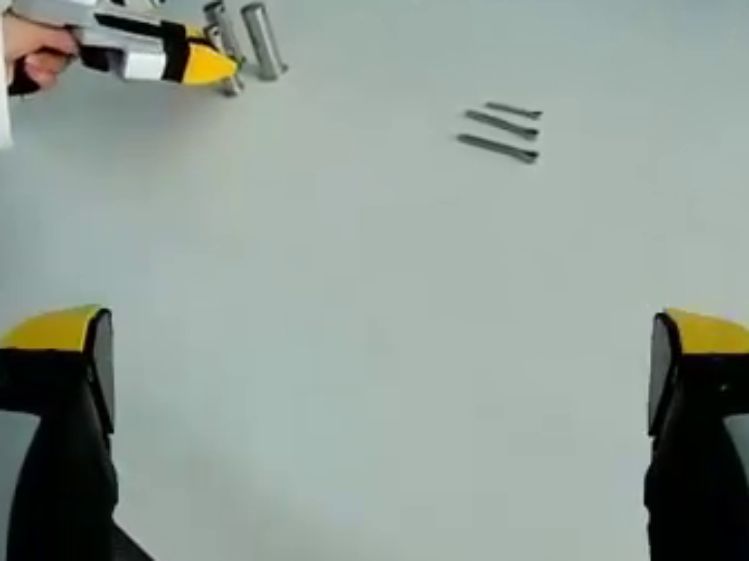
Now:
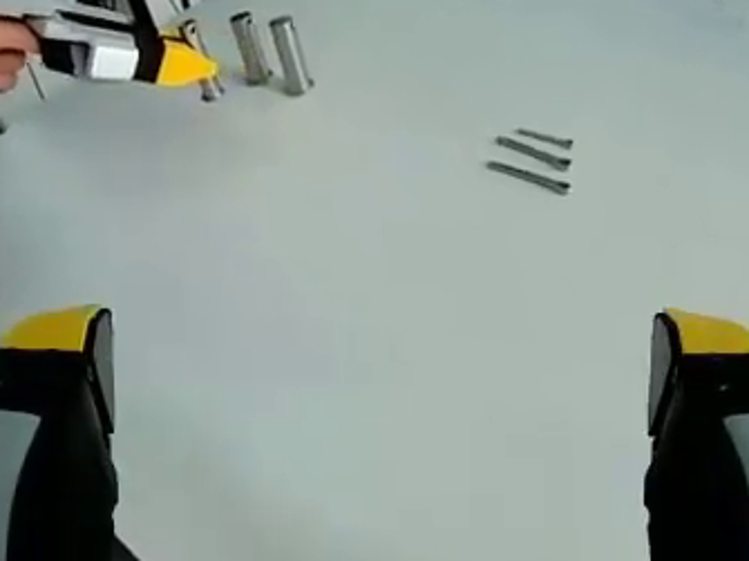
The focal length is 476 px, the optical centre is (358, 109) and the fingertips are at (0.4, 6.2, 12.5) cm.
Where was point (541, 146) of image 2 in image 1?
[510, 118]
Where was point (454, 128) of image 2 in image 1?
[427, 106]
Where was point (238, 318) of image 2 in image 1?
[222, 299]
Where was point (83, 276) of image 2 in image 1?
[74, 268]
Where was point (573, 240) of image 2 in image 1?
[543, 210]
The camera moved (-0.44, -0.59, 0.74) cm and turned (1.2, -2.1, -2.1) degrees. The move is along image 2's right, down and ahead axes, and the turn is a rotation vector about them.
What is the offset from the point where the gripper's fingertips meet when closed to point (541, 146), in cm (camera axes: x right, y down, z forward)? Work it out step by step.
Same point in image 1: (510, 118)
Lens distortion: small
Corrected for the turn = (510, 118) rotated by (-1.2, 2.1, 2.1) degrees = (529, 134)
Parallax in x = 529 - 541 = -12 px
Pixels from centre = 529 - 358 = 171 px
Depth = (focal length * move right - pixels from centre * move ahead) / parallax = (476 * (-0.44) - 171 * 0.74) / (-12) = (-209.44 - 126.54) / (-12) = -335.98 / (-12) = 28.0 cm
Right of the camera ≈ 11.4 cm
Down from the camera ≈ 2.3 cm
Offset = (right, down, depth) - fingertips = (11.4, 2.3, 28.0) - (0.4, 6.2, 12.5) = (11.0, -3.9, 15.5) cm
Between the fingers? no
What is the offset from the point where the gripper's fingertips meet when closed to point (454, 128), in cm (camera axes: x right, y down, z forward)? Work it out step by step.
Same point in image 1: (427, 106)
Lens distortion: small
Corrected for the turn = (427, 106) rotated by (-1.2, 2.1, 2.1) degrees = (445, 119)
Parallax in x = 445 - 454 = -9 px, too small to triangulate
Estimated depth ≈ 31.7 cm
Right of the camera = (x - centre x) * depth / focal length = (454 - 358) * 31.7 / 476 = 6.4 cm
Down from the camera = (y - centre y) * depth / focal length = (128 - 109) * 31.7 / 476 = 1.3 cm
Offset = (right, down, depth) - fingertips = (6.4, 1.3, 31.7) - (0.4, 6.2, 12.5) = (6.0, -4.9, 19.2) cm
Between the fingers? no
